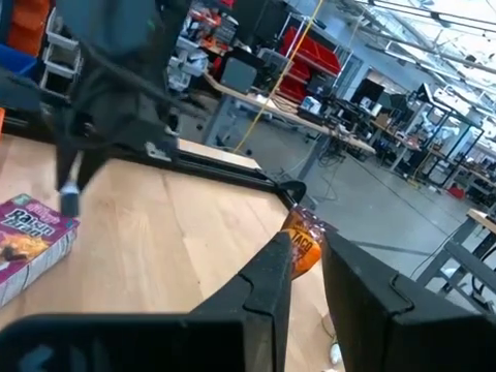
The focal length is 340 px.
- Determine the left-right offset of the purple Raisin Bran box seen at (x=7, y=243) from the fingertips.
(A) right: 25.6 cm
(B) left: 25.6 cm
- (B) left: 25.6 cm
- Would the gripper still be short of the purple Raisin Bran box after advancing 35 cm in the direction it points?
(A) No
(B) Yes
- (A) No
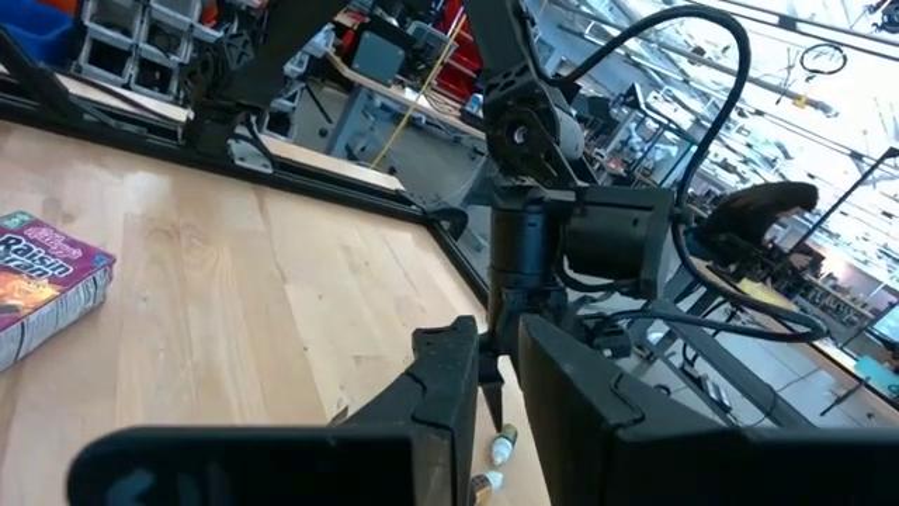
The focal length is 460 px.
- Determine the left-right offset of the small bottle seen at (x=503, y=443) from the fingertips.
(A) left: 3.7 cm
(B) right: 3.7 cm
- (B) right: 3.7 cm
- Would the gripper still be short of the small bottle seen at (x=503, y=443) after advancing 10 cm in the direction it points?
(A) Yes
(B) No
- (A) Yes
